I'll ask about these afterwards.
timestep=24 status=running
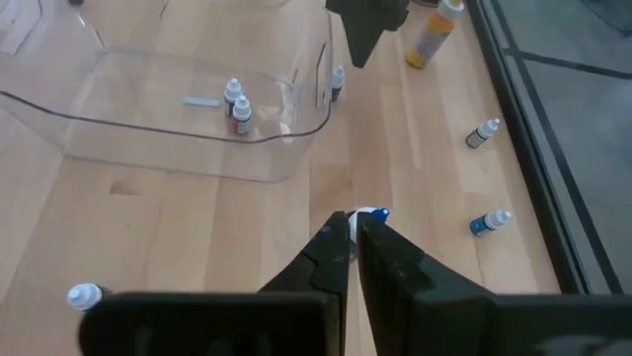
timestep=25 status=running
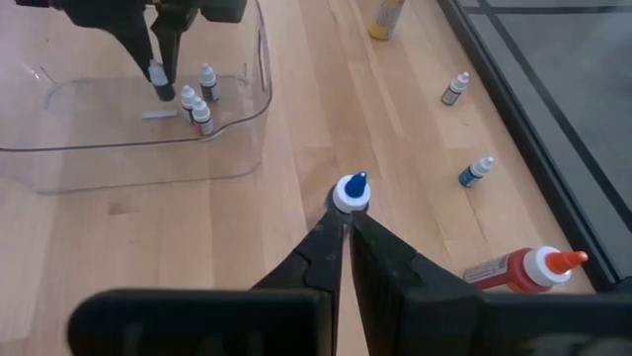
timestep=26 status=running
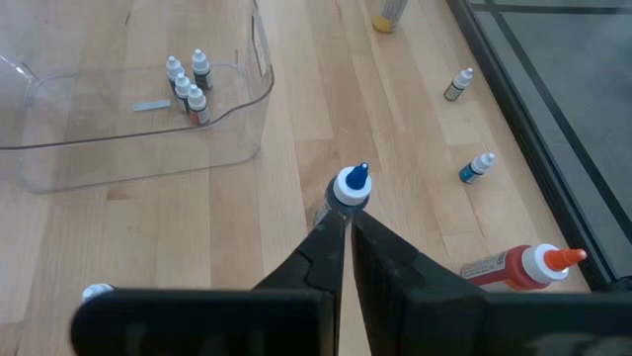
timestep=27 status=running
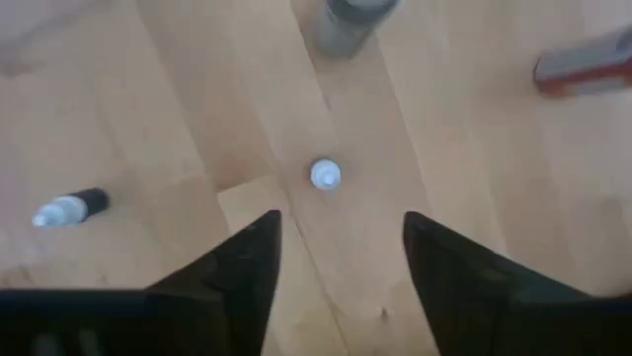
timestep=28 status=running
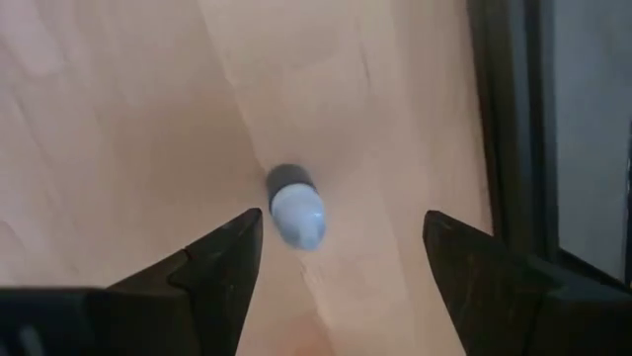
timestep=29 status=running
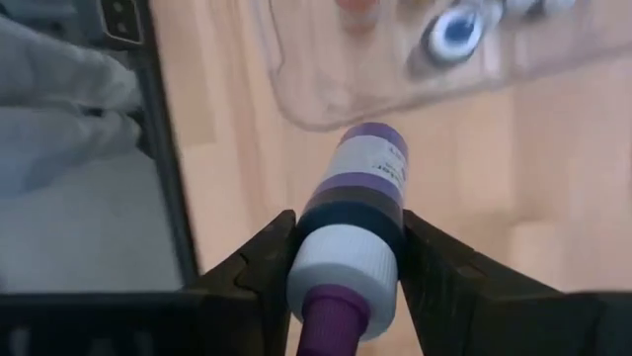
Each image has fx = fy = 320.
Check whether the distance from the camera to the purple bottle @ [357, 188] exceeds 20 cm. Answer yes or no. no
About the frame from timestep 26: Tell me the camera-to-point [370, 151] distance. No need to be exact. 36 cm
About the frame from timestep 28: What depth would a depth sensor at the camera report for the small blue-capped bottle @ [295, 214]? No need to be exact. 12 cm
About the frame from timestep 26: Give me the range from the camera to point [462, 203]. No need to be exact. 35 cm
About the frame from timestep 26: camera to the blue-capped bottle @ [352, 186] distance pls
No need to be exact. 24 cm
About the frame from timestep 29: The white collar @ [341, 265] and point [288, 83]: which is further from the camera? point [288, 83]
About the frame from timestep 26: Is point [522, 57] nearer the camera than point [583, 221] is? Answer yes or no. no
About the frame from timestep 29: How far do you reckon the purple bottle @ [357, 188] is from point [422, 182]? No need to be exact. 22 cm
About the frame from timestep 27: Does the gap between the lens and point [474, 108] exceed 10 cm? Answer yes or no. yes
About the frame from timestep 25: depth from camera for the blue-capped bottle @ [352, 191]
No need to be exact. 24 cm
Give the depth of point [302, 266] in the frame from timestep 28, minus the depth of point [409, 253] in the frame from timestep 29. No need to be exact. 5 cm
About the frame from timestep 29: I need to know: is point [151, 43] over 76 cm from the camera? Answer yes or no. no
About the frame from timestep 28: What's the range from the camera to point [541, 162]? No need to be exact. 14 cm
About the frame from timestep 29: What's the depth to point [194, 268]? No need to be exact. 36 cm
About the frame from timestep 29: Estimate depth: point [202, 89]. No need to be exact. 32 cm
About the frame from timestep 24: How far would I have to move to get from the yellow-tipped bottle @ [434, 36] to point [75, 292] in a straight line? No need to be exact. 45 cm
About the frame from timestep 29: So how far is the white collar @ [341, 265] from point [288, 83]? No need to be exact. 25 cm
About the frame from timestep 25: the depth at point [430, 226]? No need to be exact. 33 cm
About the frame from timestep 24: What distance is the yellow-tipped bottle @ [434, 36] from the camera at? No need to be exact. 42 cm
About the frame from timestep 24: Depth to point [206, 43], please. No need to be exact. 39 cm
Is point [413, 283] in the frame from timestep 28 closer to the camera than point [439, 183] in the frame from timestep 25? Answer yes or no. yes
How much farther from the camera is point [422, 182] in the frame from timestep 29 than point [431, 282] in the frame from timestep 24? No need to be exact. 23 cm
